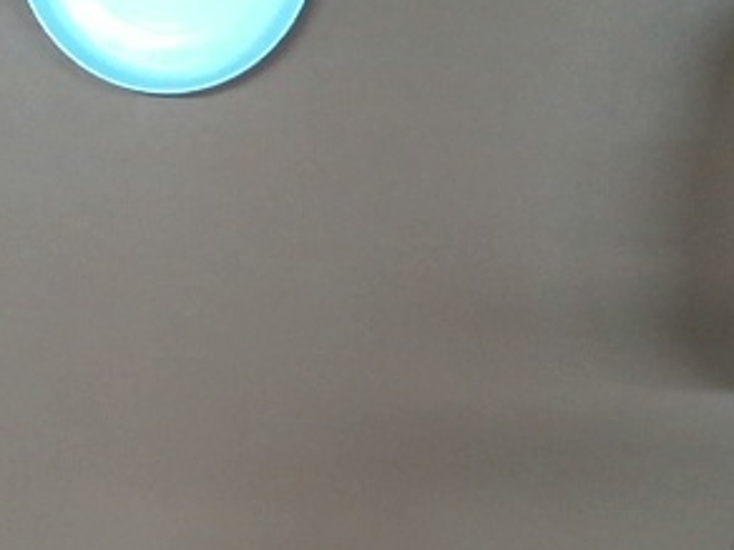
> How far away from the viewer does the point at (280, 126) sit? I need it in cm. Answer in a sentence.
Relative to the camera, the point at (280, 126) sits at a depth of 63 centimeters.
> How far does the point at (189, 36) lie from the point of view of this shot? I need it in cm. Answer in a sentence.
The z-distance from the camera to the point at (189, 36) is 61 centimeters.
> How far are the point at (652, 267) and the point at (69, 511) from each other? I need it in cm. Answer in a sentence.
As the crow flies, the point at (652, 267) to the point at (69, 511) is 43 centimeters.
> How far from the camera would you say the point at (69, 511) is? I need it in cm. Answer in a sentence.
The point at (69, 511) sits 65 centimeters from the camera.
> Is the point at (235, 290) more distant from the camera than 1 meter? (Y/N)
N
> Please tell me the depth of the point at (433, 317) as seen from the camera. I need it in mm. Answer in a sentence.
From where the picture was taken, the point at (433, 317) is about 653 millimeters away.
